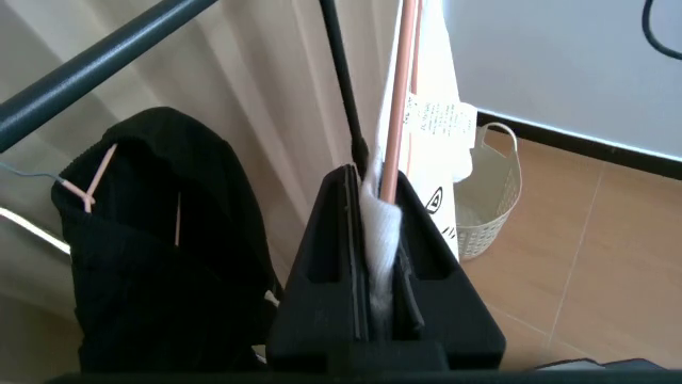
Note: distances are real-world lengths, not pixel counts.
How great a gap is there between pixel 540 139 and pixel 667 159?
433 millimetres

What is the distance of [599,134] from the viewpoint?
1376mm

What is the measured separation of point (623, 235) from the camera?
1.21 m

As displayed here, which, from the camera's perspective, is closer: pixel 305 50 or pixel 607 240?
pixel 305 50

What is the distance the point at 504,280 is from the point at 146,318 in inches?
47.92

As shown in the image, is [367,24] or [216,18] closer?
[216,18]

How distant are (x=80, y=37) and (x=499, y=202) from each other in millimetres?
1306

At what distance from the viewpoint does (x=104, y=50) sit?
168 mm

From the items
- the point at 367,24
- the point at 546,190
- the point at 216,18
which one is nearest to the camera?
the point at 216,18

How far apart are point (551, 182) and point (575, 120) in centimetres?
27.5

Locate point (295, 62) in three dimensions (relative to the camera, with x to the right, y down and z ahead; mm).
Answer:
(-104, -313, 818)

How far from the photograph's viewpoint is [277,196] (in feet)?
3.22

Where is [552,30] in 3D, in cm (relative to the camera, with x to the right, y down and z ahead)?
(75.8, -58.3, 121.1)

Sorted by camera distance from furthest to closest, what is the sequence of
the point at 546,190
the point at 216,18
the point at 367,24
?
the point at 546,190 → the point at 367,24 → the point at 216,18

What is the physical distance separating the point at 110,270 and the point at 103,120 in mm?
407

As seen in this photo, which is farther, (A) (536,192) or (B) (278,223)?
(A) (536,192)

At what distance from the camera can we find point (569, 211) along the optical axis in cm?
131.9

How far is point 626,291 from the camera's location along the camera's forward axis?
1.09m

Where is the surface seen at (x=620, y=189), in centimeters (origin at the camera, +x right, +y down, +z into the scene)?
(109.1, -1.9, 132.1)

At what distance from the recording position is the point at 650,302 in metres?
1.05

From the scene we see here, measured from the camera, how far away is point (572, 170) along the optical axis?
1425 mm

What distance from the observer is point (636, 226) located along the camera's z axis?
121.5cm

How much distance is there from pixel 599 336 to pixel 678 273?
340 mm
